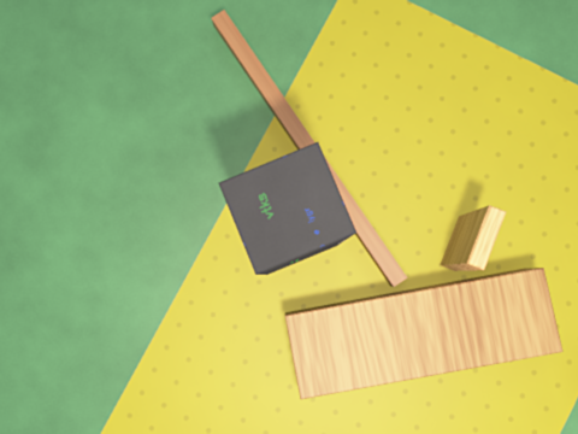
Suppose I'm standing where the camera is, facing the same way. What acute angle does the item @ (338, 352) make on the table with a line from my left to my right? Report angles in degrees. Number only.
11

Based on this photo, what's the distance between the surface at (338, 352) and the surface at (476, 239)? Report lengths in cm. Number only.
11.3

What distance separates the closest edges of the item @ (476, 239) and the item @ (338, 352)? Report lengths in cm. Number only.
0.7

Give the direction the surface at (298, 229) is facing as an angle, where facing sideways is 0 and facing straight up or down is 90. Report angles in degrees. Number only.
90

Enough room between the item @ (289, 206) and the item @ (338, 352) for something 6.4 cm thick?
No

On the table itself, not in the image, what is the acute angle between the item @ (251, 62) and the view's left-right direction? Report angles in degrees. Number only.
56

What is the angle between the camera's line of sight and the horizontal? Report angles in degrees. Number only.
85

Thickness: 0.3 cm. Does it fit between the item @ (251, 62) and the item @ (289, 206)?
Yes

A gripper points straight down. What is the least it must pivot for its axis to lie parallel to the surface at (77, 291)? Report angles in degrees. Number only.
90

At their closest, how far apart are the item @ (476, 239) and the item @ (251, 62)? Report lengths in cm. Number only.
2.7

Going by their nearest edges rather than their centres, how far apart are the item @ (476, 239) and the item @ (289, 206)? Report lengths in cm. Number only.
7.4

